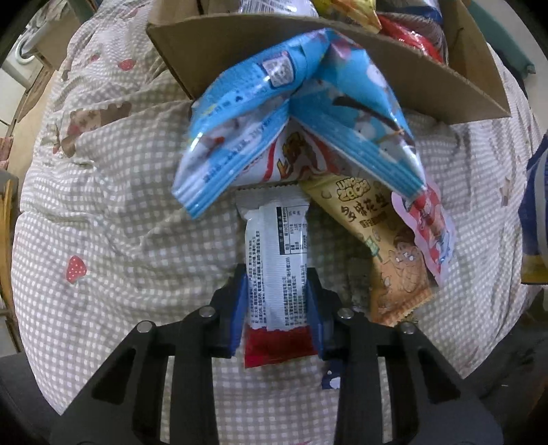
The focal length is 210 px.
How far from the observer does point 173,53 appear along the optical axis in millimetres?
65

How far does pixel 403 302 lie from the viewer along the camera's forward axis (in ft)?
0.329

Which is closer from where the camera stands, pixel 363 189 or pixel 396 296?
pixel 396 296

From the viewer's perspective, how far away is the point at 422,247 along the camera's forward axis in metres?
0.114

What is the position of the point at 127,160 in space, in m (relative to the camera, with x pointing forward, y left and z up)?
(0.106, 0.094, 0.038)

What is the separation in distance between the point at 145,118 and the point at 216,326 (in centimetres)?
13.4

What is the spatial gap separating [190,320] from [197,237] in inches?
2.09

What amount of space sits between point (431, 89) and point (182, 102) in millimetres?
173

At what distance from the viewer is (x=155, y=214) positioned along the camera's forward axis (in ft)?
0.359

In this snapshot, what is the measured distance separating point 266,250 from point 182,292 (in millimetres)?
58

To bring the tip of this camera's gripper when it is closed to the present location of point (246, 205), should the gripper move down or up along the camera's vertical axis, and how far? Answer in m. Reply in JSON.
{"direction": "up", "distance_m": 0.042}

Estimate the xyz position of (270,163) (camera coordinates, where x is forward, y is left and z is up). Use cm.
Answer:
(8.0, 0.2, 2.2)

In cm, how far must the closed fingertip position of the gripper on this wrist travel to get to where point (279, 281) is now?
2.3

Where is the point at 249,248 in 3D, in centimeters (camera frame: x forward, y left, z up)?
(11.2, 1.4, -1.5)

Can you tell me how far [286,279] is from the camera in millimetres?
108

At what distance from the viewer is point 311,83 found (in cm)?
6.4

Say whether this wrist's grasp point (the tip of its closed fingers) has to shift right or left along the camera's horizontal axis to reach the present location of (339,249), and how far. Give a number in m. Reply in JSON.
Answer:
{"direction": "right", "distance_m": 0.038}

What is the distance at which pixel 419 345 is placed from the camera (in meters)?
0.052

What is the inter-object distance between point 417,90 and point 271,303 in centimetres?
16.9

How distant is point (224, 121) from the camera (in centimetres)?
5.0

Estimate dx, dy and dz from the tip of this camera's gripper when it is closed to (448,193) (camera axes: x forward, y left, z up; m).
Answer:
(0.006, -0.150, 0.057)

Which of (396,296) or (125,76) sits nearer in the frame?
(396,296)

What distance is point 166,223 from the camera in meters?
0.109

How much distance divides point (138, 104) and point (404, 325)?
0.210 metres
